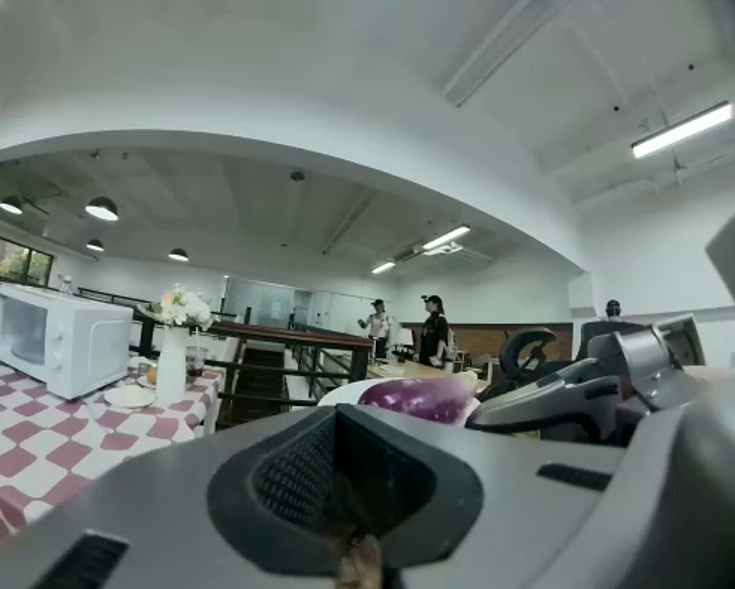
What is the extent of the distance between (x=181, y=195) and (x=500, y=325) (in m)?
6.448

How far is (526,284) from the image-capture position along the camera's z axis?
3.780 metres

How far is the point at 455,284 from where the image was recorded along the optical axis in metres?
5.030

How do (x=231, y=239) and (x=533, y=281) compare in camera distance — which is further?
(x=231, y=239)

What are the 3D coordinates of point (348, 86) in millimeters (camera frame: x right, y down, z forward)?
(-96, -1720, 1468)

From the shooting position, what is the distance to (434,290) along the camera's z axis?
17.870ft

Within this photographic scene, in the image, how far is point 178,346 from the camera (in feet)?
1.724

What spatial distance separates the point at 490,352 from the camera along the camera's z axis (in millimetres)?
4148

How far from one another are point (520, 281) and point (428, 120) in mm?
3346

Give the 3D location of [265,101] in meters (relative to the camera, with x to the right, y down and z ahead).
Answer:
(-0.671, -1.388, 1.198)

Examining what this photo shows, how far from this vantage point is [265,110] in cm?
119.6

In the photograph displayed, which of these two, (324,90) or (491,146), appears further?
(491,146)

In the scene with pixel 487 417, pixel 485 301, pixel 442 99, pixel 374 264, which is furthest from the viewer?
pixel 374 264

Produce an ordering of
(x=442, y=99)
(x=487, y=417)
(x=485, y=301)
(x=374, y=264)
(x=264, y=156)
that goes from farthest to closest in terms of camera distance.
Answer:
(x=374, y=264) → (x=485, y=301) → (x=442, y=99) → (x=264, y=156) → (x=487, y=417)

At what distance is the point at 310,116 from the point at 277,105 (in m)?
0.252

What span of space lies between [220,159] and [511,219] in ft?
12.143

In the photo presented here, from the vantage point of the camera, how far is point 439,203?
179.9 centimetres

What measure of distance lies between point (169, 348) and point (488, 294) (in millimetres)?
4908

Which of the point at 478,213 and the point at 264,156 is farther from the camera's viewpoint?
the point at 478,213

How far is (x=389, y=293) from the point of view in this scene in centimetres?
590.2

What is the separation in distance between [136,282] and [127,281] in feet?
0.859

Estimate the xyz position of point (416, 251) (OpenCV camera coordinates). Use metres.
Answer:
(1.039, -0.898, 4.698)

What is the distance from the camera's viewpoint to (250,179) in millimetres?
2979
